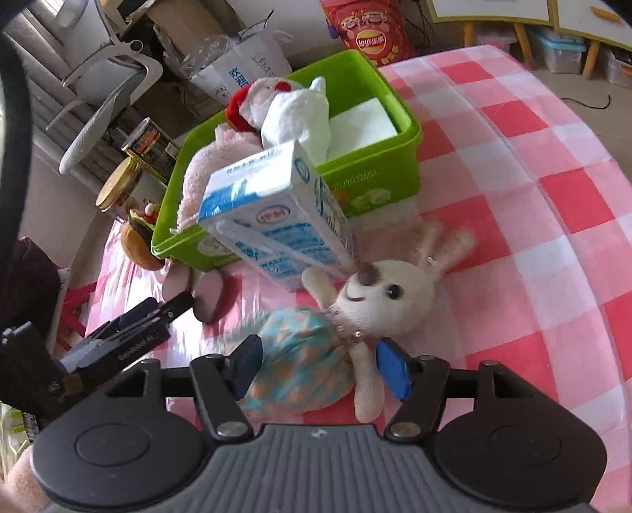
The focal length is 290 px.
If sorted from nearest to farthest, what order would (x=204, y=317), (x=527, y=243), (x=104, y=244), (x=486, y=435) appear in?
(x=486, y=435), (x=527, y=243), (x=204, y=317), (x=104, y=244)

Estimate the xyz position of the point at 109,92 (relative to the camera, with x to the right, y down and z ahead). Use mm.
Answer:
(-924, -802, 865)

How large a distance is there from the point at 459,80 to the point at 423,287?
28.4 cm

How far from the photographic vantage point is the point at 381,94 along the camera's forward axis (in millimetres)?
234

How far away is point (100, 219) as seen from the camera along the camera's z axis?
4.649 feet

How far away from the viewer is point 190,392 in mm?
82

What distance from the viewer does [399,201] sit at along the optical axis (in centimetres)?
22.9

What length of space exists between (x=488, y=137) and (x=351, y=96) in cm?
17.7

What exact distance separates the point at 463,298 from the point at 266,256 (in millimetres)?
131

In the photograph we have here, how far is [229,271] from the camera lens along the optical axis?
27.8 cm

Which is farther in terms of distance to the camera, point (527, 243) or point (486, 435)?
point (527, 243)

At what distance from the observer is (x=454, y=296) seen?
0.179 meters

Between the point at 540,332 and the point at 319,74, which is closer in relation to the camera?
the point at 540,332

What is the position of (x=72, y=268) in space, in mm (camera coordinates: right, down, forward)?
(-1451, -30, 1293)

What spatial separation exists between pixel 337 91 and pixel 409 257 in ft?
0.788

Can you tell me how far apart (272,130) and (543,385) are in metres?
0.281

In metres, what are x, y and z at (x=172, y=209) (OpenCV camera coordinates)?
(-0.155, -0.069, 0.282)

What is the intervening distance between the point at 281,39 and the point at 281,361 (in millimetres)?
1239

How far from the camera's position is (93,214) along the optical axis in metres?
1.384

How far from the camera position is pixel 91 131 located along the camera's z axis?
707 millimetres

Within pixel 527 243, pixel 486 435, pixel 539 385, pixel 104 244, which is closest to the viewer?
pixel 486 435

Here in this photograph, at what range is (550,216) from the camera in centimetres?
16.6

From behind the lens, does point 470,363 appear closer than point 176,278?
Yes
